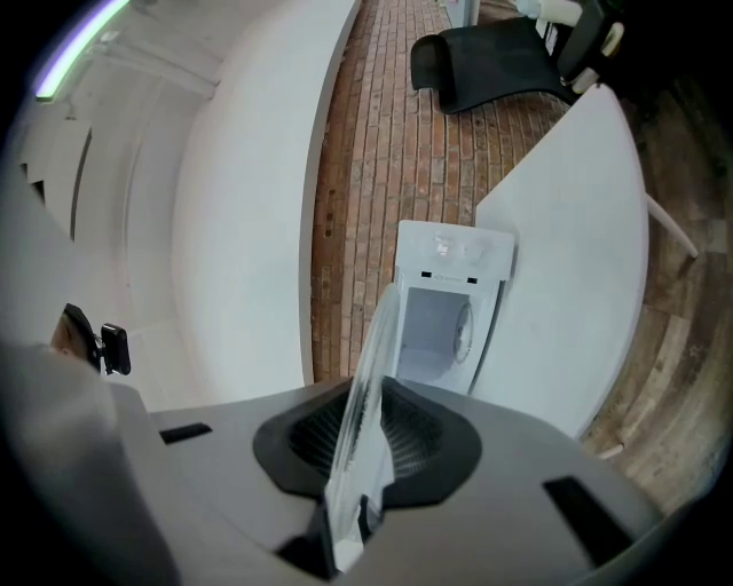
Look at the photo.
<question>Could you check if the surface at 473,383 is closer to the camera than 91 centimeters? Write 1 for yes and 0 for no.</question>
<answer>1</answer>
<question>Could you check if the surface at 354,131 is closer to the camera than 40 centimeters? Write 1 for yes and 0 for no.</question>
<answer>0</answer>
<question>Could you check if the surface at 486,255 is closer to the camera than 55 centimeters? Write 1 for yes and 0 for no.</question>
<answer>1</answer>
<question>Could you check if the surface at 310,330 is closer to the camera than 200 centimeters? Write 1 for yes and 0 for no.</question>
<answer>1</answer>
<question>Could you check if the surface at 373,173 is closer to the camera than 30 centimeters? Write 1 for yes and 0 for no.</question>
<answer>0</answer>
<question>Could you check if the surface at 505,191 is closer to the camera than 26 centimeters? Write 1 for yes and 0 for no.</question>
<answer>0</answer>
